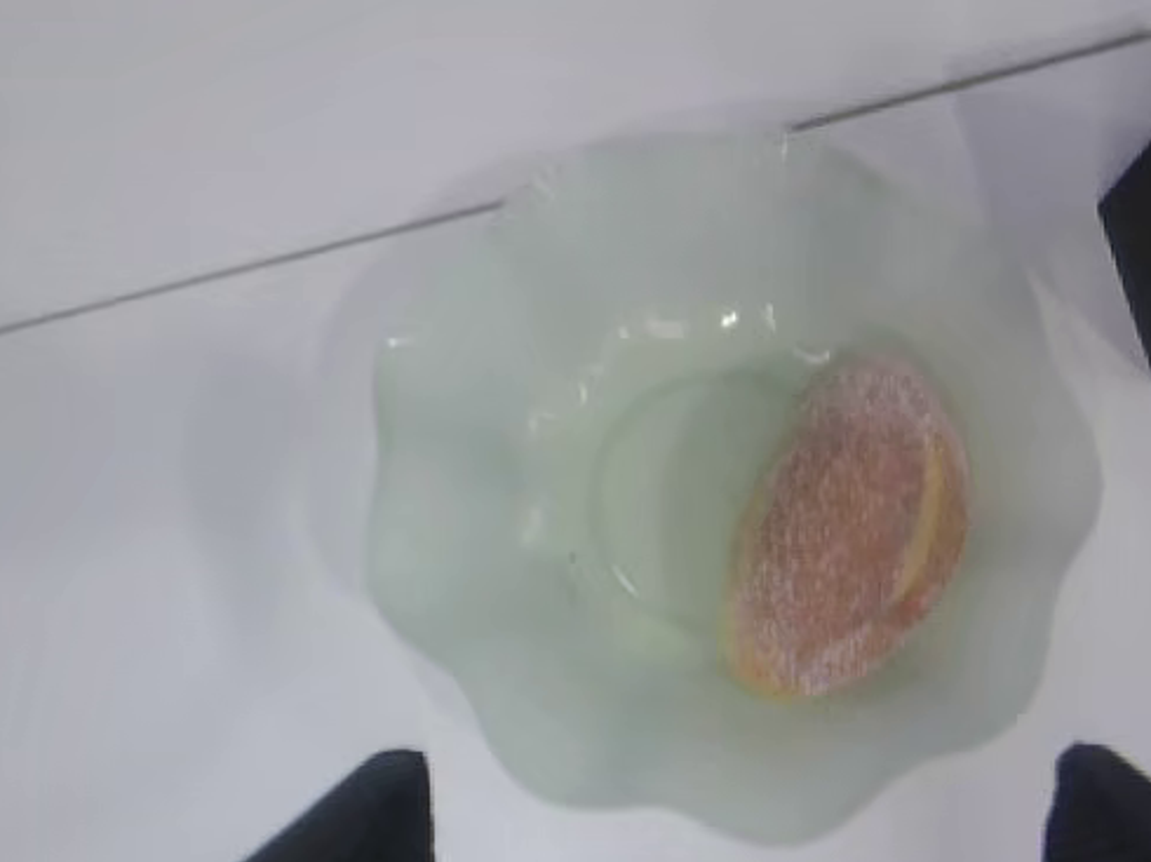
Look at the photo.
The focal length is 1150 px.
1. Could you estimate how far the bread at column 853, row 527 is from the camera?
Around 0.332 metres.
